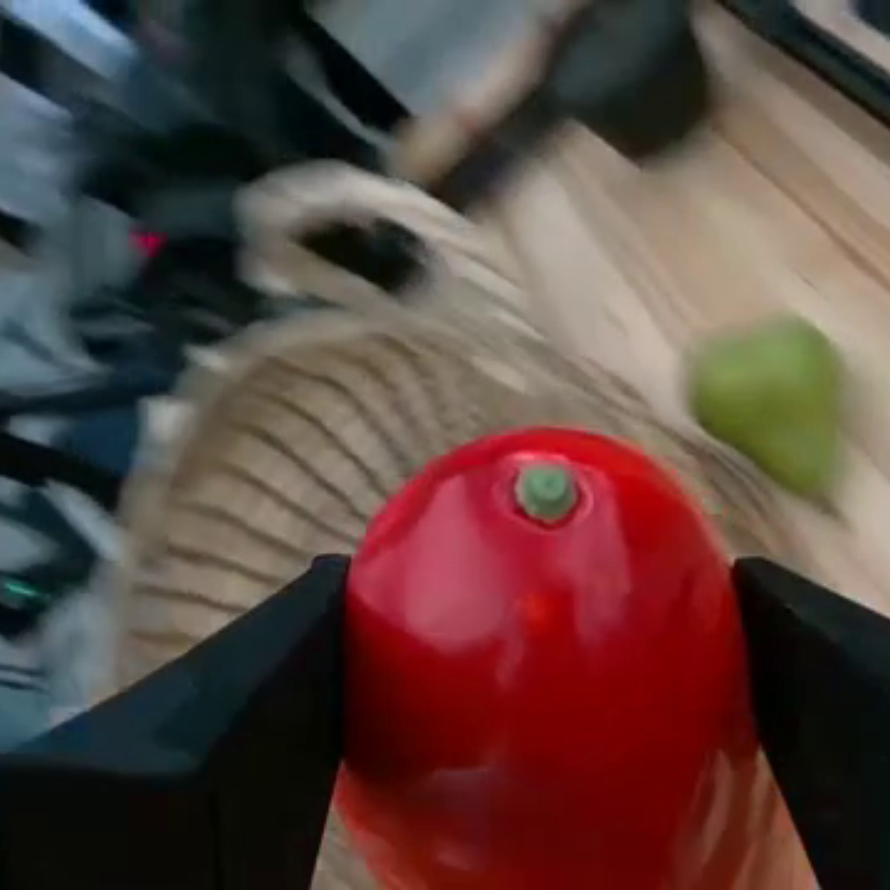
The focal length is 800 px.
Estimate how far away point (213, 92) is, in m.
0.645
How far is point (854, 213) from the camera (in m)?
0.482
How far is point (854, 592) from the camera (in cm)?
39.9
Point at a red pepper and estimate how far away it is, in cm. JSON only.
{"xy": [552, 750], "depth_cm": 8.1}
